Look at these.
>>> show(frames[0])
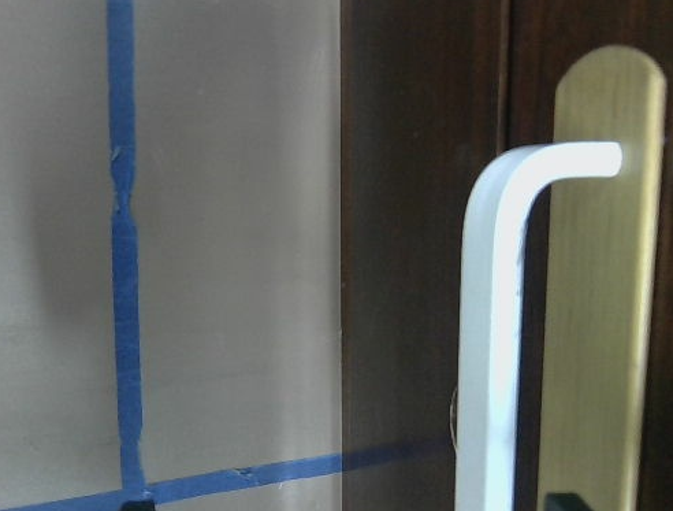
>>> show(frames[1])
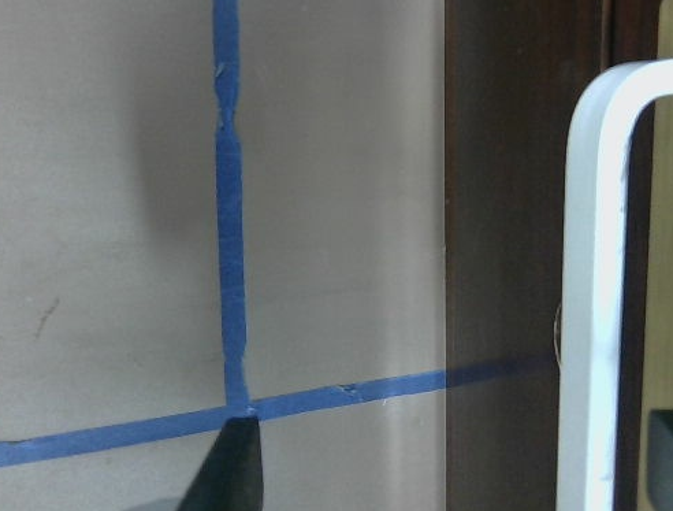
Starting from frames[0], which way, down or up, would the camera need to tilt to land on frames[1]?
down
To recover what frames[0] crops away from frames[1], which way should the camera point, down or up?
down
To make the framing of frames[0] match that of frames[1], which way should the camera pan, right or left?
left
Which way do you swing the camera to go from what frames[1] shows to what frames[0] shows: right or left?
right
